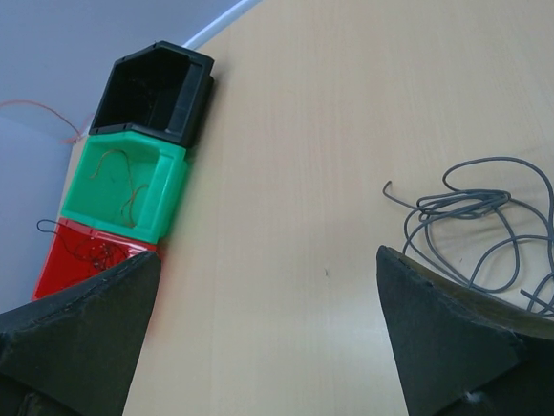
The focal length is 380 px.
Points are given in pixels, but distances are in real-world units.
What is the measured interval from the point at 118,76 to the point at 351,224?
0.44m

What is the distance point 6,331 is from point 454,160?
0.27m

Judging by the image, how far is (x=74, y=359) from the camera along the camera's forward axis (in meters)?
0.09

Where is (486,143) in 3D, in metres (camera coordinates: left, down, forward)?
(-0.140, -0.043, 0.250)

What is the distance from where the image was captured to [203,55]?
0.47 m

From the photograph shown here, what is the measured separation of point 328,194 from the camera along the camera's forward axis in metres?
0.33

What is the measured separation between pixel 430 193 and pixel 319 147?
11.7 centimetres

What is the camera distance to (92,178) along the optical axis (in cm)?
54.1

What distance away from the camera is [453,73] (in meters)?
0.28

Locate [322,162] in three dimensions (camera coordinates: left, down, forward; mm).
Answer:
(-41, -41, 341)

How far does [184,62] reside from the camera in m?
0.48

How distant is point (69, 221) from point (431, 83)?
0.46 meters

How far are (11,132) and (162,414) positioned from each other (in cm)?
70.2

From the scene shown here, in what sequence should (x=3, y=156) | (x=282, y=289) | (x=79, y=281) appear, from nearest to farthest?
(x=282, y=289) < (x=79, y=281) < (x=3, y=156)

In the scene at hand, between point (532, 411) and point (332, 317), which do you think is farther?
point (332, 317)

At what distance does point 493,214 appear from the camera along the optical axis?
235 millimetres

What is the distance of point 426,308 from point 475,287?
157 mm

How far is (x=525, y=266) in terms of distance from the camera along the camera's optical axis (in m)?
0.22

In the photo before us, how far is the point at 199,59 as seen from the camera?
465 millimetres

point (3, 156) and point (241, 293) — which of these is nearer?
point (241, 293)

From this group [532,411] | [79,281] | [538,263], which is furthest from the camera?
[79,281]

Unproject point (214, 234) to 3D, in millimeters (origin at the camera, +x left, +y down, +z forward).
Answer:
(68, 29, 414)
